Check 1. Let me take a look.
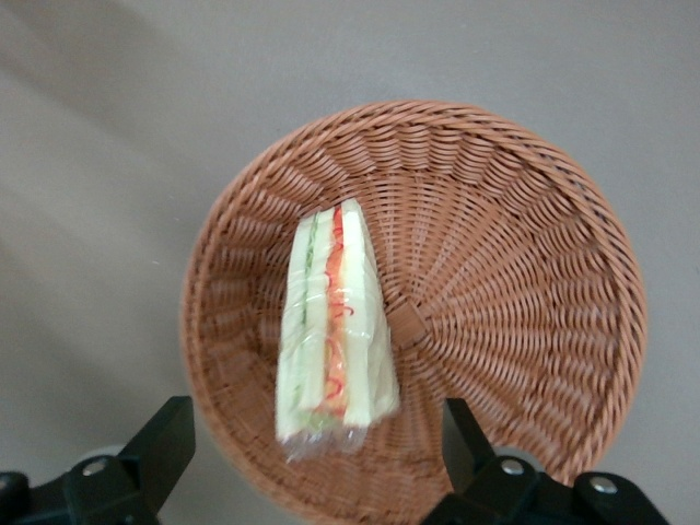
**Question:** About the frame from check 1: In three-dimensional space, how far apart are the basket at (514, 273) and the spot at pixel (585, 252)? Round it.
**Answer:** 5 centimetres

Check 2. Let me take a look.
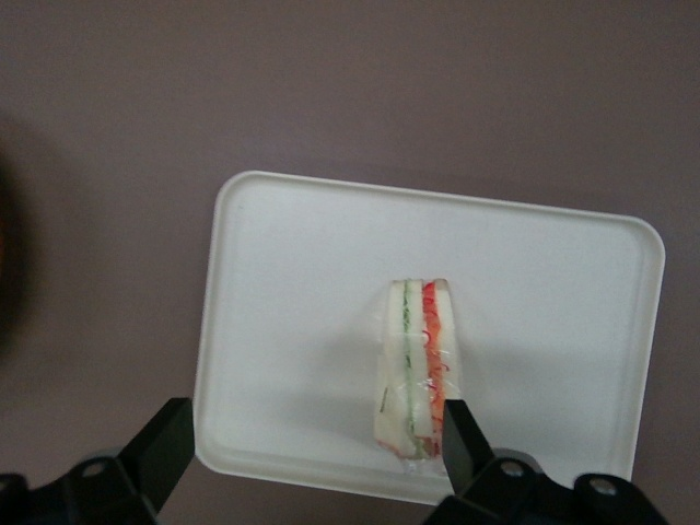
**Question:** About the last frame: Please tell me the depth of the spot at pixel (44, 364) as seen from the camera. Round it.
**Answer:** 38 centimetres

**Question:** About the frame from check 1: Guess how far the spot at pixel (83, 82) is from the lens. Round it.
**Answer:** 32 centimetres

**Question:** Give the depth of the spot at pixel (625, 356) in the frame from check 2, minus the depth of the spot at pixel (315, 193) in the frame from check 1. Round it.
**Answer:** 5 centimetres

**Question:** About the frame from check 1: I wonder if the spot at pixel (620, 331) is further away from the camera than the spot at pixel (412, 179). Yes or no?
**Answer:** No

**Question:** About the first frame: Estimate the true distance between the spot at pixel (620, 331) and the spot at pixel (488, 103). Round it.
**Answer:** 18 centimetres

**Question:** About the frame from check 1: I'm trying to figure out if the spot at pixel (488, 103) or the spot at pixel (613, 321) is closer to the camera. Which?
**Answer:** The spot at pixel (613, 321)

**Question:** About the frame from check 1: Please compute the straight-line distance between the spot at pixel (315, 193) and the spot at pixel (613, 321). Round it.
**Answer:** 21 centimetres

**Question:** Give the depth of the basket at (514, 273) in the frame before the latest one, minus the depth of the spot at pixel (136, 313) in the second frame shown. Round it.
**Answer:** -8 centimetres

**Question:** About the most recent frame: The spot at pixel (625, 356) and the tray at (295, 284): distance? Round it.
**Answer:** 28 centimetres

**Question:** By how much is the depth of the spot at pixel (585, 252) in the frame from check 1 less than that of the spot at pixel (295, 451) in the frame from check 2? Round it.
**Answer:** 10 centimetres

